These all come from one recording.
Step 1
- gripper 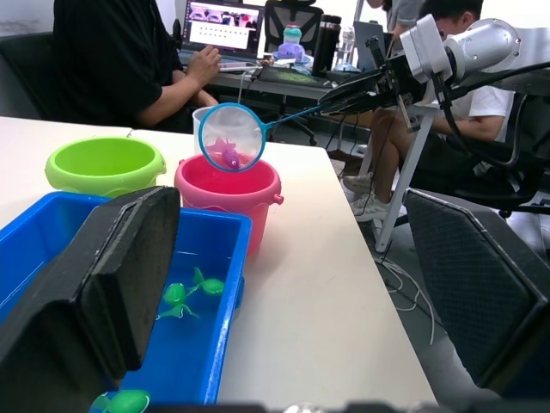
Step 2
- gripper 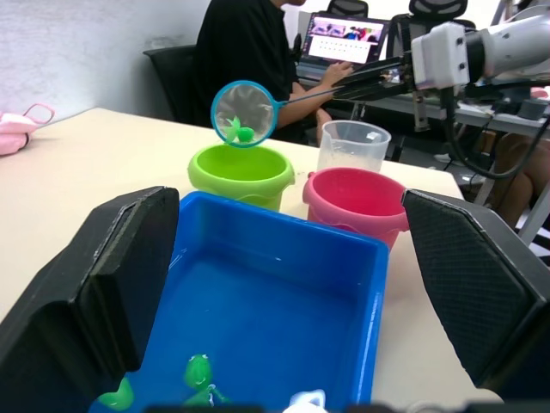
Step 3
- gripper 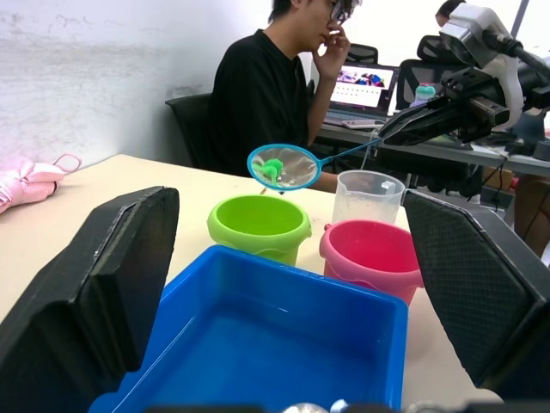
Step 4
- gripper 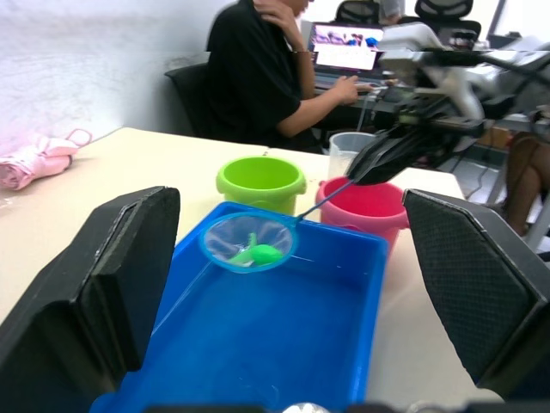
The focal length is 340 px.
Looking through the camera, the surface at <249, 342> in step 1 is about 28.1 centimeters away.
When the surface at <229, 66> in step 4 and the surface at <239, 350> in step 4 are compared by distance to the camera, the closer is the surface at <239, 350> in step 4.
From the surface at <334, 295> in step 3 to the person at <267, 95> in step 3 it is 67.5 centimeters.
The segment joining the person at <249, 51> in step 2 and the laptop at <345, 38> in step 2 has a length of 64.4 centimeters.
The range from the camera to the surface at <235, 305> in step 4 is 32.3 centimeters.
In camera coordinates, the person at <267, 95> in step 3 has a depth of 86.5 centimeters.
